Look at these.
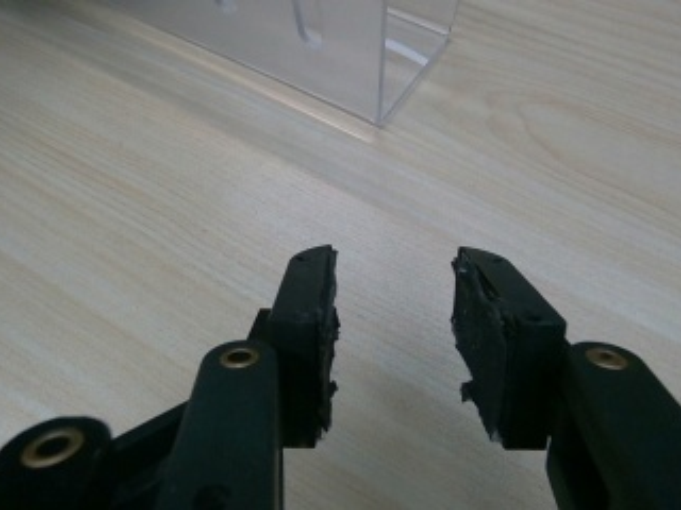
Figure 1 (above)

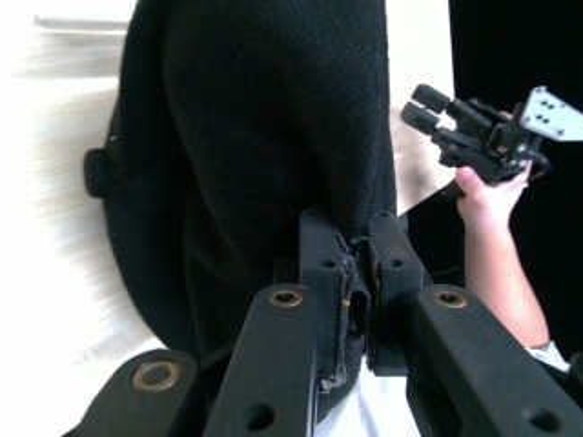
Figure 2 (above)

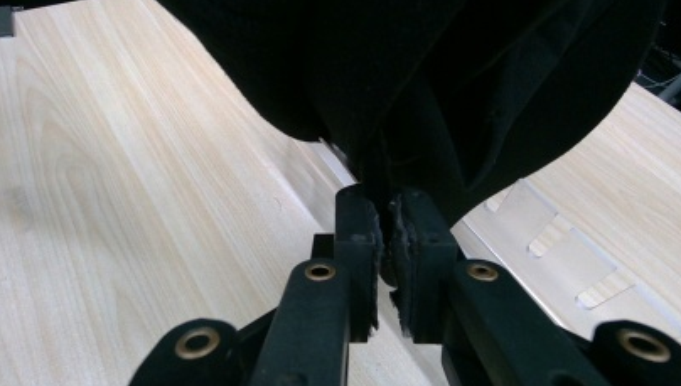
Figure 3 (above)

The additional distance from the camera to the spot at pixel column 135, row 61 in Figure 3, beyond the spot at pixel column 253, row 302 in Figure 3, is 3.9in.
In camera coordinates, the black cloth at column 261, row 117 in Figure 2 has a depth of 4.9in.
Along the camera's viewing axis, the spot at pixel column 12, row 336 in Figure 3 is 7.8in out.
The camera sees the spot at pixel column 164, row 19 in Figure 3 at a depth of 14.1in.
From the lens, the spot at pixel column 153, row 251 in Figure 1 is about 6.3in away.
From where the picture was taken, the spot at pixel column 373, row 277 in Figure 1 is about 6.0in away.
